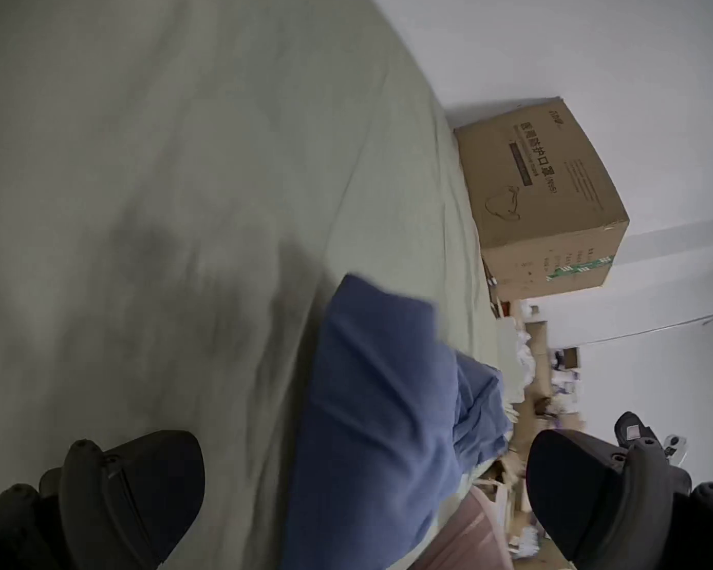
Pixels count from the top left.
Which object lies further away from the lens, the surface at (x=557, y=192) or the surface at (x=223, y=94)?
surface at (x=557, y=192)

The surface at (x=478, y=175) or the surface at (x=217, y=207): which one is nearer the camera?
surface at (x=217, y=207)

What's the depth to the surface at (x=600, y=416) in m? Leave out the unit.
2.04

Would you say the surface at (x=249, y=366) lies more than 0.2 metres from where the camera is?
no

